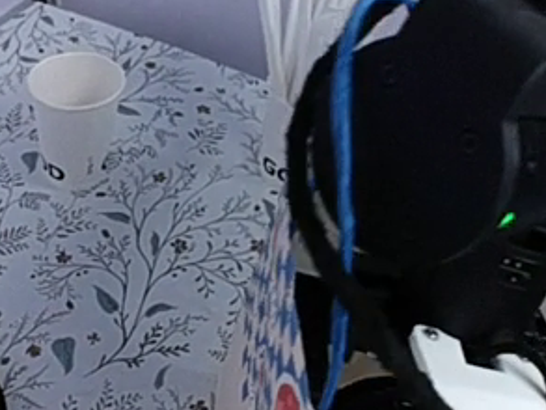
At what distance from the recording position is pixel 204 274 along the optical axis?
55.8 cm

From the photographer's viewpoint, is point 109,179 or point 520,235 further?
point 109,179

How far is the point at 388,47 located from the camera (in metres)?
0.15

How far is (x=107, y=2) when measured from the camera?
34.19 inches

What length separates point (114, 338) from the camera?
493 millimetres

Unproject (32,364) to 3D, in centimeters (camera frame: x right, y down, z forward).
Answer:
(-18.8, 12.0, 45.8)

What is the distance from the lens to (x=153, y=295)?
0.53 m

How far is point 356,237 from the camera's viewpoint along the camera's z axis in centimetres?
16.4

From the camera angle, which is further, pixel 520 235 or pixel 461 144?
pixel 520 235

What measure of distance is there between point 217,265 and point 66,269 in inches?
5.30

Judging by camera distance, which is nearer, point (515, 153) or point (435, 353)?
point (515, 153)

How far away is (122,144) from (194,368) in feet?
0.89

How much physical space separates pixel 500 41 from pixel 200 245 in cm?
47.0

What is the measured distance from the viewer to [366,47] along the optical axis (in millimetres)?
154

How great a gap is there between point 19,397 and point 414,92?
40.4cm

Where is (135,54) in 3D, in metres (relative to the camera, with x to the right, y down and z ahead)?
(-0.175, -0.190, 0.779)

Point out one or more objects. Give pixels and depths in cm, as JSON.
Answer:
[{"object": "lidless white cup", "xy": [75, 116], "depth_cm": 51.7}]

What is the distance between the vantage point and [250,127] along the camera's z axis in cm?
71.9
